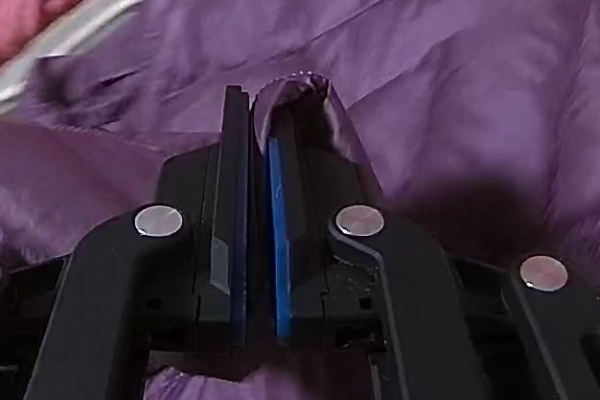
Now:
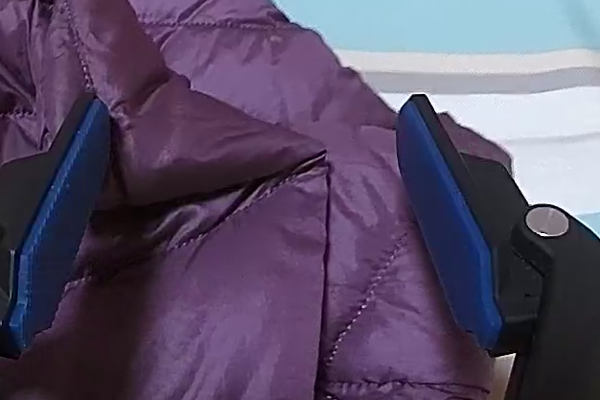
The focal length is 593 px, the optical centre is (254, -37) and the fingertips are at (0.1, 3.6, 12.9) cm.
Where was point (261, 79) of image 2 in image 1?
[433, 20]
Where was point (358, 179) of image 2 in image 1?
[519, 59]
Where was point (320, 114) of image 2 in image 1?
[485, 21]
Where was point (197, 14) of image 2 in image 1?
out of view
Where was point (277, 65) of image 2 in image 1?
[443, 1]
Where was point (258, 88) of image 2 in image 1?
[433, 28]
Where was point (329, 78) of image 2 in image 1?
out of view
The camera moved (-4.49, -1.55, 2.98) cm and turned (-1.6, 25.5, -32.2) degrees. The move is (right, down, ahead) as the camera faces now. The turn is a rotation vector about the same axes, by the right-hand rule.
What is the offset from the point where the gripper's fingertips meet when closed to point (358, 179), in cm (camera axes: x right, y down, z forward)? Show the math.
Match in image 1: (519, 59)
Lens distortion: significant, but it mostly cancels in the depth
With the camera's turn undone = (519, 59) rotated by (1.6, -25.5, 32.2) degrees = (172, 84)
Shift in x = 172 − 358 = -186 px
Pixels from centre = 172 − 254 = -82 px
Depth = (focal length × move right − pixels from centre × move ahead) / shift = (593 × (-4.49) − (-82) × 2.98) / (-186) = (-2662.57 − (-244.36)) / (-186) = -2418.21 / (-186) = 13.0 cm
Right of the camera ≈ 2.4 cm
Down from the camera ≈ 5.0 cm
From the fingertips = (right, down, depth) − fingertips = (2.4, 5.0, 13.0) − (0.1, 3.6, 12.9) = (2.3, 1.4, 0.1) cm
Between the fingers? maybe
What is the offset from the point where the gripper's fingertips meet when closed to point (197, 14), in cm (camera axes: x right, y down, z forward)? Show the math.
Match in image 1: out of view, so can't triangulate
Depth ≈ 20.2 cm
Right of the camera = (x − centre x) × depth / focal length = (197 − 254) × 20.2 / 593 = -1.9 cm
Down from the camera = (y − centre y) × depth / focal length = (14 − (-37)) × 20.2 / 593 = 1.7 cm
From the fingertips = (right, down, depth) − fingertips = (-1.9, 1.7, 20.2) − (0.1, 3.6, 12.9) = (-2.0, -1.9, 7.3) cm
Between the fingers? no
